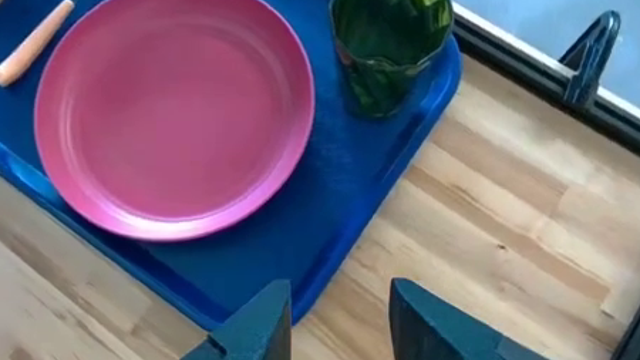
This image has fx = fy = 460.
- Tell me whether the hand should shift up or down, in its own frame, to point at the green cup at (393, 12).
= up
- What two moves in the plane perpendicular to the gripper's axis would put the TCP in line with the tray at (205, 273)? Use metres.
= left by 0.097 and down by 0.135
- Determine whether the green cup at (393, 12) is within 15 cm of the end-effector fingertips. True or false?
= false
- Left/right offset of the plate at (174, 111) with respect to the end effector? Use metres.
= left by 0.133
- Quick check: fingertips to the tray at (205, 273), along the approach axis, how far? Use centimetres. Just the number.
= 27.1
